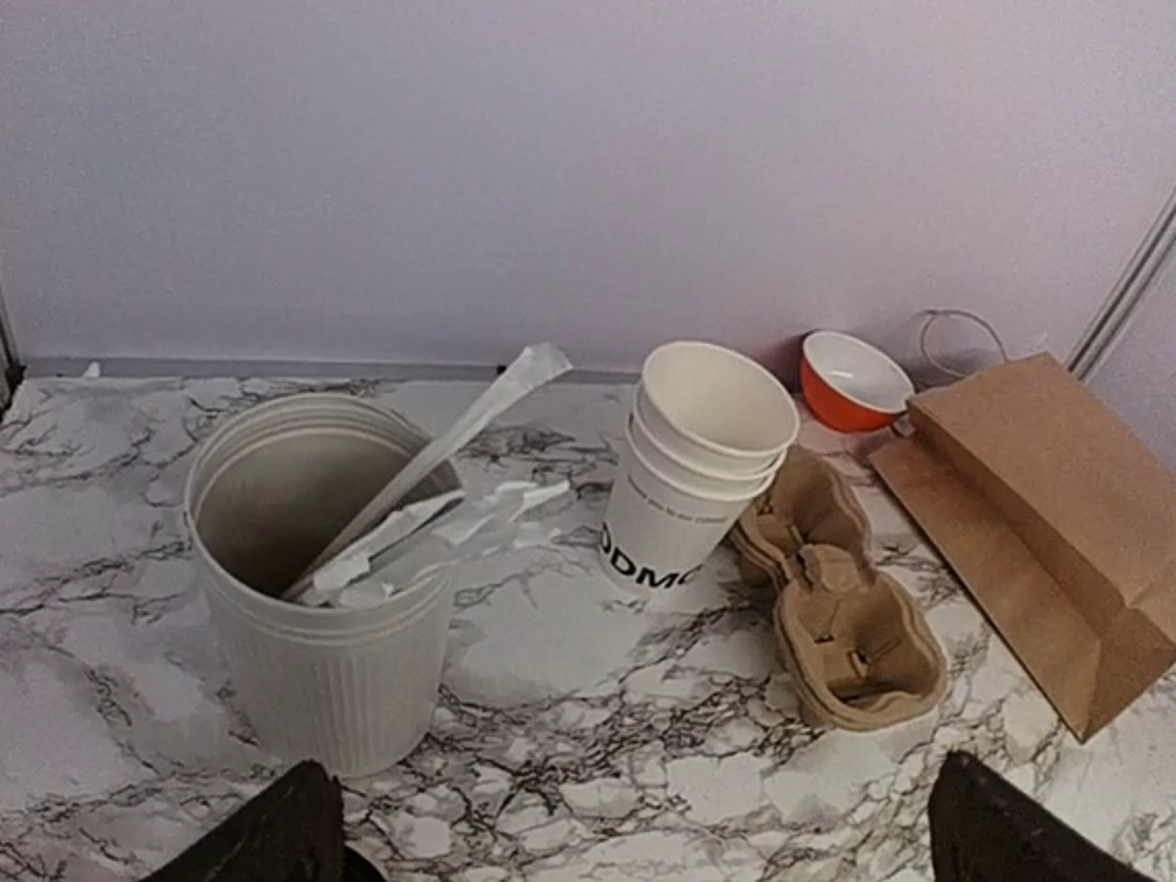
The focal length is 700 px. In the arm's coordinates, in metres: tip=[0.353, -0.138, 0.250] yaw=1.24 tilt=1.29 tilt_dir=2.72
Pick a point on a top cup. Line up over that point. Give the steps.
Top cup: at (719, 413)
Where the gripper would land: below the image
Error right in the image ≈ 0.090 m
Error up in the image ≈ 0.270 m
Image right, in the arm's axes = (cos(yaw), sin(yaw)) = (cos(1.24), sin(1.24)) = (0.325, 0.946)
Image up, in the arm's axes = (-sin(yaw), cos(yaw)) = (-0.946, 0.325)
Move = error right × image right + error up × image up = 0.090 × (0.325, 0.946) + 0.270 × (-0.946, 0.325) = (-0.226, 0.173) m
Goal = tip + move = (0.353, -0.138) + (-0.226, 0.173) = (0.127, 0.035) m
Length of the move = √((-0.226)² + 0.173²) = 0.285 m
Lined up already (within 0.02 m)? 0.285 ≥ 0.02, so no
